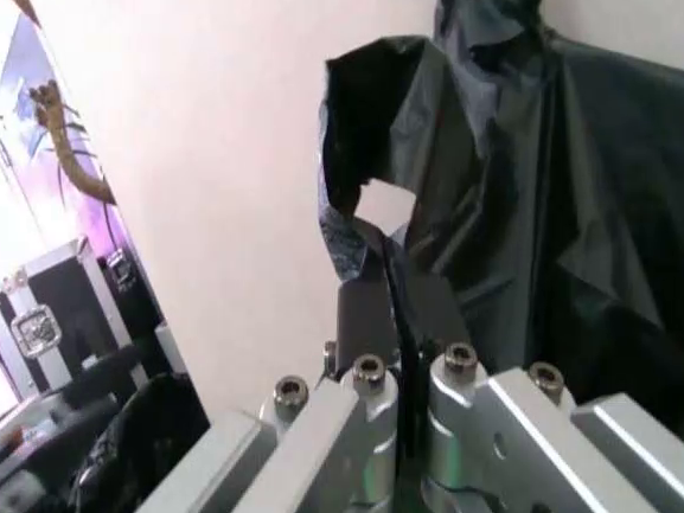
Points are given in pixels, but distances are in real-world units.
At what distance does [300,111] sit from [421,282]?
30.5 centimetres

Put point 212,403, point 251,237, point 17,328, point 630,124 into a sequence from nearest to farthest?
point 630,124 → point 251,237 → point 212,403 → point 17,328

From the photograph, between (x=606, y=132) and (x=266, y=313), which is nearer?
(x=606, y=132)

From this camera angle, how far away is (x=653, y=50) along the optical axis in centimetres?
23.0

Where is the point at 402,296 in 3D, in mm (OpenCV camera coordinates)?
(17, 9, 111)

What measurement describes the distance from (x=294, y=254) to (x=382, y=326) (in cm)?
35.7

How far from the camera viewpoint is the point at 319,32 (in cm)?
35.4

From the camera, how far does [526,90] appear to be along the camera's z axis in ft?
0.772

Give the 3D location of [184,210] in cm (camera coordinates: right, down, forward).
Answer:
(-22.6, -5.0, 55.1)

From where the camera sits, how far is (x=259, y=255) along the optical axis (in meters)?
0.487

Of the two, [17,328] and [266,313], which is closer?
[266,313]

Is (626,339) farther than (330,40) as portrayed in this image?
No

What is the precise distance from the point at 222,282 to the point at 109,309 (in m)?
0.645

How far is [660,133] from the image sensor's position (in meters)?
0.214

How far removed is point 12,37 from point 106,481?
4.213ft

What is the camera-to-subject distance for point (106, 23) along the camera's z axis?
0.524 meters

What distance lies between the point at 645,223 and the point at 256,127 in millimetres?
356

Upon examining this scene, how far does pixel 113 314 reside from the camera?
101.6 cm

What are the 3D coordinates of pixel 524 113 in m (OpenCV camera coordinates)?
(0.113, -0.067, 0.236)

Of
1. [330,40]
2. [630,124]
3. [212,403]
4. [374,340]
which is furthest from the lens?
[212,403]

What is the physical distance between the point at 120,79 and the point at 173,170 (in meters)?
0.125

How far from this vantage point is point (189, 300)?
0.612 metres

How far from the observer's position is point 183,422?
0.724 metres
